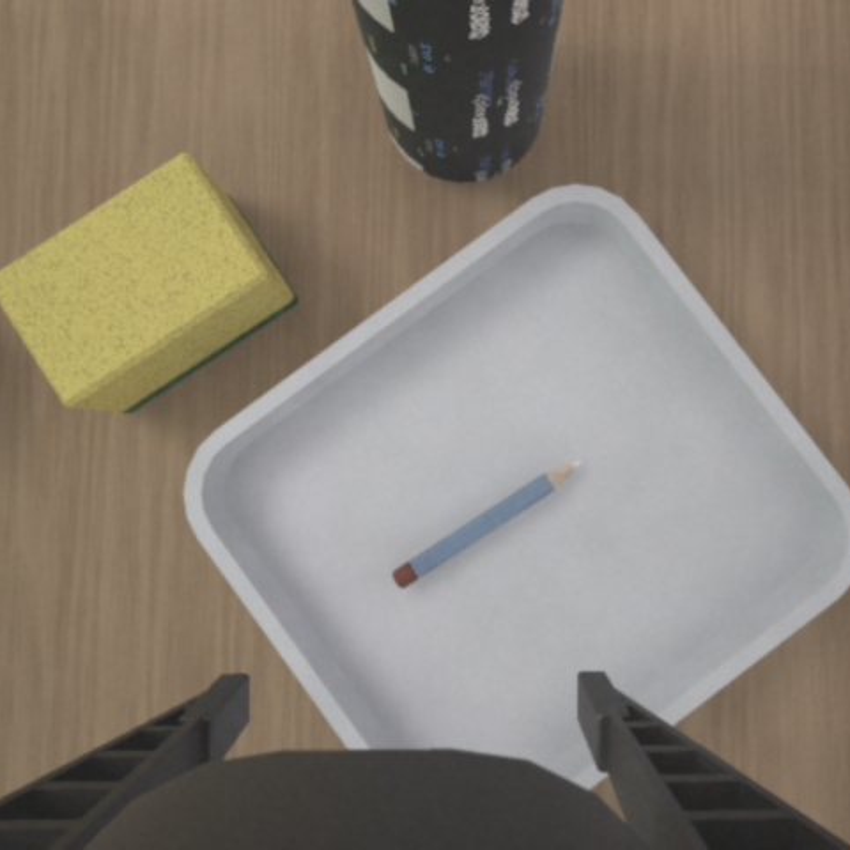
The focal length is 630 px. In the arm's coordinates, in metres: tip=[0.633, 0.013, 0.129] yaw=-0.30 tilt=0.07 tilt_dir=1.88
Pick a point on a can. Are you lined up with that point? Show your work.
Can: pixel (461, 78)
Where the gripper would land: (441, 601)
Gap right in the image ~ 0.008 m
Gap up in the image ~ 0.172 m
Image right, in the arm's axes = (cos(yaw), sin(yaw)) = (cos(-0.30), sin(-0.30)) = (0.955, -0.296)
Image up, in the arm's axes = (-sin(yaw), cos(yaw)) = (0.296, 0.955)
Move = gap right * image right + gap up * image up = 0.008 * (0.955, -0.296) + 0.172 * (0.296, 0.955) = (0.059, 0.162) m
Target = tip + move = (0.633, 0.013) + (0.059, 0.162) = (0.692, 0.175) m
Length of the move = sqrt(0.059**2 + 0.162**2) = 0.172 m
Lined up (within 0.02 m)? 0.172 >= 0.02, so no
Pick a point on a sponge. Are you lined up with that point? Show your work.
Sponge: pixel (142, 291)
Where the gripper would land: (441, 601)
Gap right in the image ~ -0.105 m
Gap up in the image ~ 0.116 m
Image right, in the arm's axes = (cos(yaw), sin(yaw)) = (cos(-0.30), sin(-0.30)) = (0.955, -0.296)
Image up, in the arm's axes = (-sin(yaw), cos(yaw)) = (0.296, 0.955)
Move = gap right * image right + gap up * image up = -0.105 * (0.955, -0.296) + 0.116 * (0.296, 0.955) = (-0.066, 0.142) m
Target = tip + move = (0.633, 0.013) + (-0.066, 0.142) = (0.567, 0.155) m
Length of the move = sqrt((-0.066)**2 + 0.142**2) = 0.157 m
Lined up (within 0.02 m)? 0.157 >= 0.02, so no
